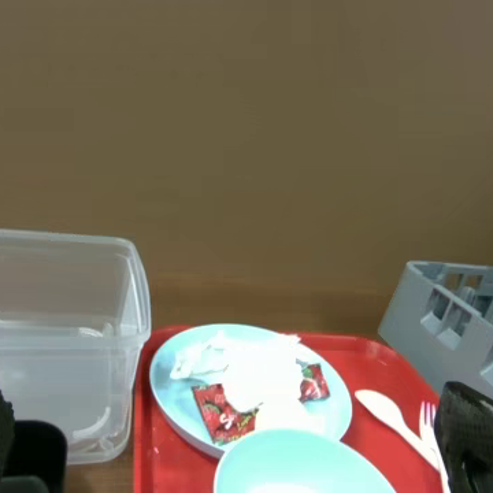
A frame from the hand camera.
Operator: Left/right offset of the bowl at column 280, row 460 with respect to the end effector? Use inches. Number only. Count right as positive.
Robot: 1.6
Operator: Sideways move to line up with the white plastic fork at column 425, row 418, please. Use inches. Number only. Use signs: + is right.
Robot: 7.5
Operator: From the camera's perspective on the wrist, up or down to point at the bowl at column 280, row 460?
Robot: down
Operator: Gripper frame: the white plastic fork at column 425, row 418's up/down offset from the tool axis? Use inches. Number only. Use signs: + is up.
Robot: -10.0
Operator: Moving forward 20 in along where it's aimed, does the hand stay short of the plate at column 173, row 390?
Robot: No.
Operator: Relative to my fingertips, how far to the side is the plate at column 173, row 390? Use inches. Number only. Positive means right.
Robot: -1.7
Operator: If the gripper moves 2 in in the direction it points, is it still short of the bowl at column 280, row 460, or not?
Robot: Yes.
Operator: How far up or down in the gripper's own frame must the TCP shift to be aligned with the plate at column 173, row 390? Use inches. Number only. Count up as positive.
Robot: -8.3
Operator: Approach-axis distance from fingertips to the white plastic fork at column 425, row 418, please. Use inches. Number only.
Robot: 9.2
